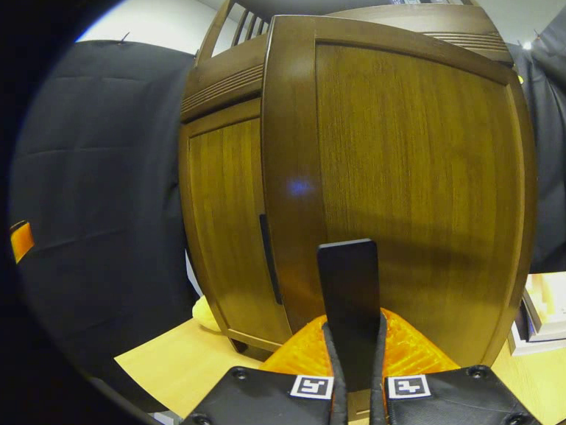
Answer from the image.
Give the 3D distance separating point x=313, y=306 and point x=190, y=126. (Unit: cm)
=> 41.5 cm
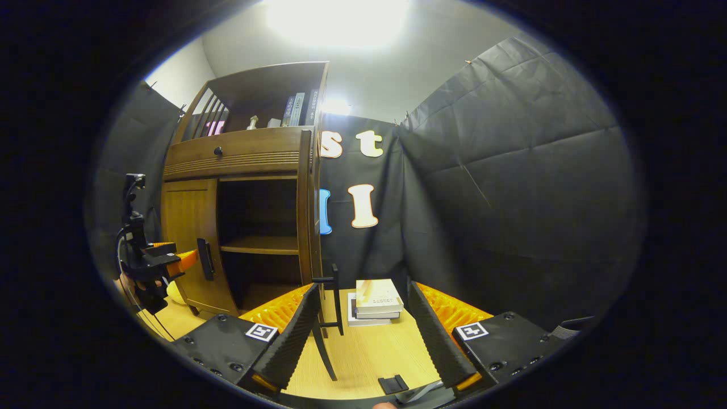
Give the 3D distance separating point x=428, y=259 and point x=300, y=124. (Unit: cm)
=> 96.2 cm
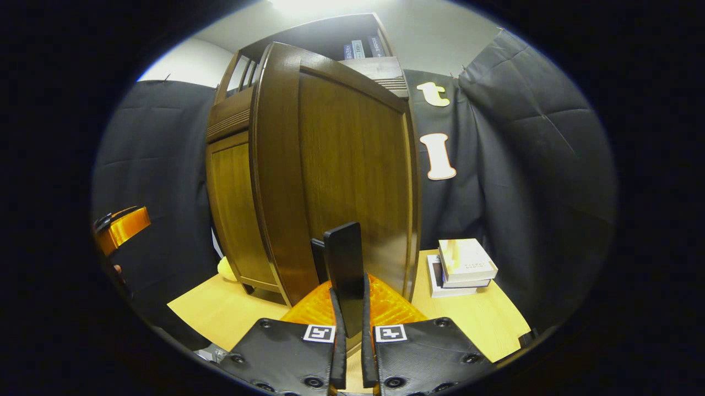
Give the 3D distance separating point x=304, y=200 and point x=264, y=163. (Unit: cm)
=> 5.0 cm
